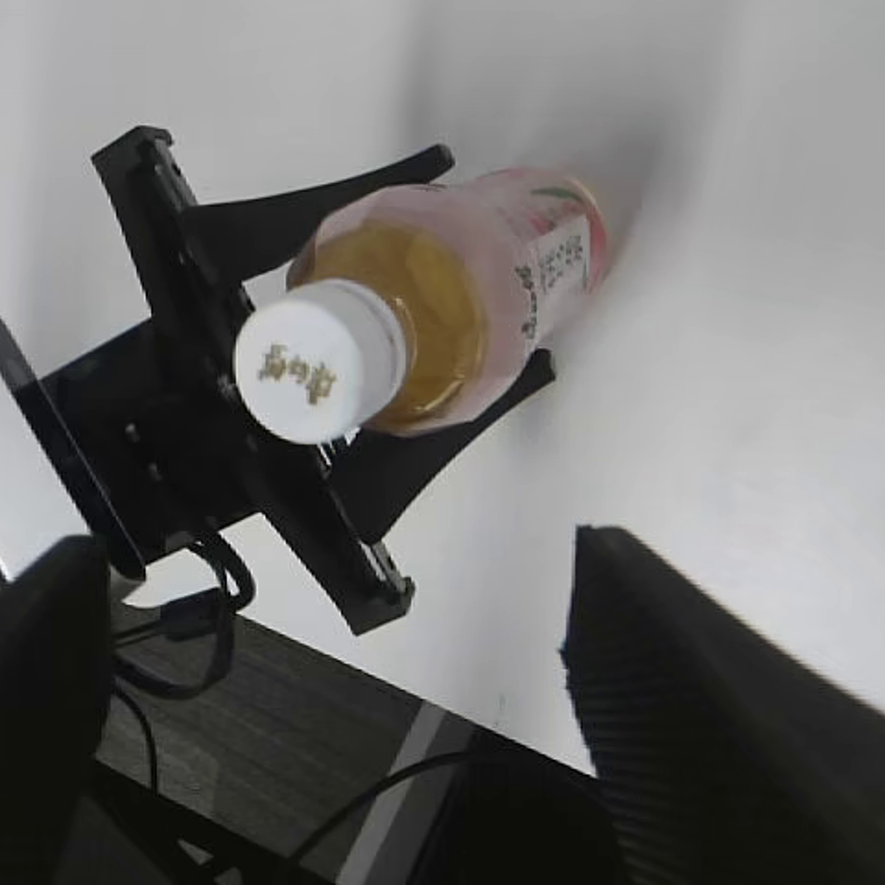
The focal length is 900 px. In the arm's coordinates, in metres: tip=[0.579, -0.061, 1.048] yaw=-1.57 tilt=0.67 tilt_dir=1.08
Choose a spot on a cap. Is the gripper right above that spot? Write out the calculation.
Cap: at (301, 358)
Spot straight below the gripper: (742, 401)
Error right in the picture ≈ -0.034 m
Error up in the picture ≈ 0.028 m
Picture right, in the arm's axes = (cos(yaw), sin(yaw)) = (cos(-1.57), sin(-1.57)) = (0.001, -1.000)
Picture up, in the arm's axes = (-sin(yaw), cos(yaw)) = (1.000, 0.001)
Move = error right * picture right + error up * picture up = -0.034 * (0.001, -1.000) + 0.028 * (1.000, 0.001) = (0.028, 0.034) m
Goal = tip + move = (0.579, -0.061) + (0.028, 0.034) = (0.607, -0.027) m
Length of the move = sqrt(0.028^2 + 0.034^2) = 0.044 m
Lined up (within 0.02 m)? 0.044 >= 0.02, so no
